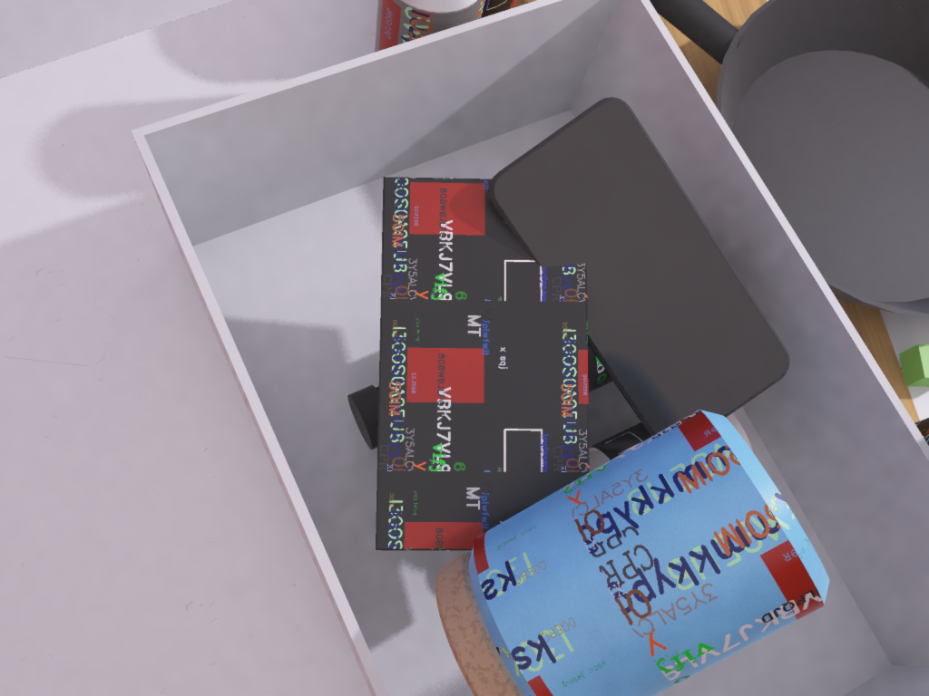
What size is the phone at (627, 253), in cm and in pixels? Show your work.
Actual span ≈ 15.0 cm
Edges: (548, 137), (735, 410)
Span in pixels = sqrt((735 - 548)^2 + (410 - 137)^2) = 331 px
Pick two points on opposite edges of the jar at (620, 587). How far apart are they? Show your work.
Actual span ≈ 12.3 cm
Edges: (464, 677), (781, 496)
Span in pixels = sqrt((781 - 464)^2 + (677 - 496)^2) = 365 px
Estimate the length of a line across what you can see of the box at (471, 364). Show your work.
Actual span ≈ 9.0 cm
Edges: (380, 363), (587, 367)
Span in pixels = sqrt((587 - 380)^2 + (367 - 363)^2) = 207 px
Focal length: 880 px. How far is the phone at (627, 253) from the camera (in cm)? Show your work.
Depth = focal length * actual span / span in pixels = 880 * 15.0 / 331 = 39.9 cm
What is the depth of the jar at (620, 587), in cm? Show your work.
Depth = focal length * actual span / span in pixels = 880 * 12.3 / 365 = 29.7 cm
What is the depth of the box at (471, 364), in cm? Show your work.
Depth = focal length * actual span / span in pixels = 880 * 9.0 / 207 = 38.3 cm
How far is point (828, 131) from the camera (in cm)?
58.0
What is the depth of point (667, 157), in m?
0.479
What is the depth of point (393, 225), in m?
0.387
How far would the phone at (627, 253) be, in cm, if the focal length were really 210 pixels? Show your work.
Depth = focal length * actual span / span in pixels = 210 * 15.0 / 331 = 9.5 cm
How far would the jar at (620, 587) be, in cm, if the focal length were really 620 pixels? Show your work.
Depth = focal length * actual span / span in pixels = 620 * 12.3 / 365 = 20.9 cm
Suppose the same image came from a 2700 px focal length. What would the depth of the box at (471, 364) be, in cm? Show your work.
Depth = focal length * actual span / span in pixels = 2700 * 9.0 / 207 = 117.4 cm
